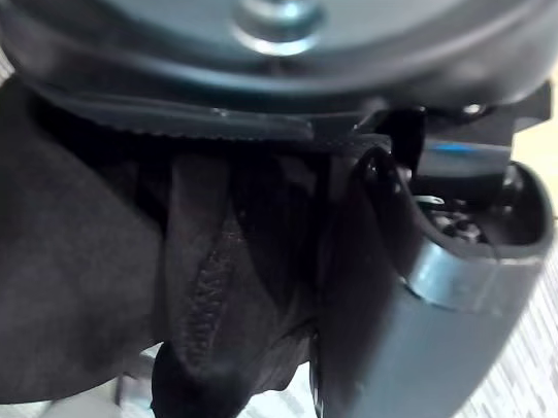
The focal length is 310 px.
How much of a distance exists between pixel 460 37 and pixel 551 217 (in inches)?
1.42

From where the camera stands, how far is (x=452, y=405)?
0.06 meters

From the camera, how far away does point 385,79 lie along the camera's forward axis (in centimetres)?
5.3

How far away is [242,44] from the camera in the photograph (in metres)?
0.05

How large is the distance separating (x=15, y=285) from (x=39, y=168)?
0.03 meters

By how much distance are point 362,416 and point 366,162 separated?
55mm

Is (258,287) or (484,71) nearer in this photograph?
(484,71)

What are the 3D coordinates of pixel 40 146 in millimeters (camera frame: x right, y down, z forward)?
(-51, -13, 68)

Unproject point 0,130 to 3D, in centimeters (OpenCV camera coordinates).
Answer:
(-6.0, -1.7, 6.7)

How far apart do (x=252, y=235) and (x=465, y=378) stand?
0.05m

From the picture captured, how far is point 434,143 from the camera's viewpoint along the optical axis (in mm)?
58

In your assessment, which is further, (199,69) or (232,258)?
(232,258)

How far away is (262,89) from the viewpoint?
54 mm

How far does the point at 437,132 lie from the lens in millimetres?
58

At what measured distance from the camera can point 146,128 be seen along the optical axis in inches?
2.44

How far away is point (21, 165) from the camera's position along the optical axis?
0.07 metres

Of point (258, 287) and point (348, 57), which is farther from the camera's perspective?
point (258, 287)

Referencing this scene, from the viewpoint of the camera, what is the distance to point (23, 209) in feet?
0.22

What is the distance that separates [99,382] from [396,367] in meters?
0.07

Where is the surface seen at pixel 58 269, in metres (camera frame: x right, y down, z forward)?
(-0.047, 0.013, 0.067)

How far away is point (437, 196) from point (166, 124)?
0.06 m
